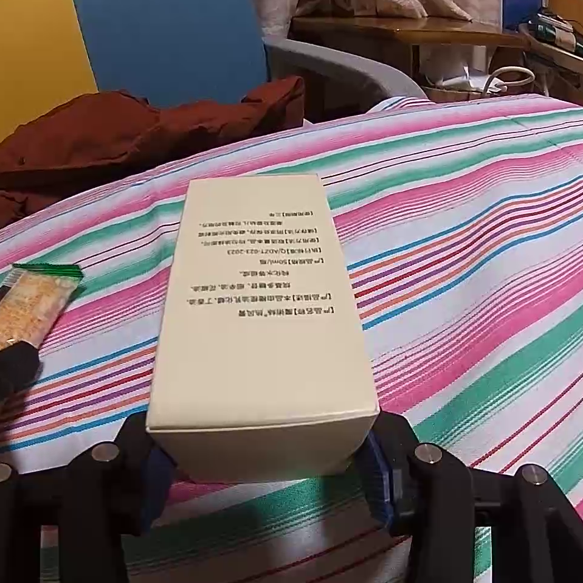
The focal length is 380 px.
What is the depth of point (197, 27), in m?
0.65
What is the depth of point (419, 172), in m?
0.22
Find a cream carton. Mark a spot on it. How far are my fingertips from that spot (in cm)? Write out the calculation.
Where the fingertips would meet: at (267, 385), depth: about 12.9 cm
Cream carton: at (262, 307), depth: about 9.5 cm
Ahead = object depth - fingertip depth = 9.5 - 12.9 = -3.4 cm
Right of the fingertips: about -0.2 cm
Down from the fingertips: about -3.0 cm
Total distance = sqrt(ahead^2 + right^2 + down^2) = sqrt((-3.4)^2 + (-0.2)^2 + (-3.0)^2) = 4.5 cm
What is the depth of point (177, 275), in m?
0.10
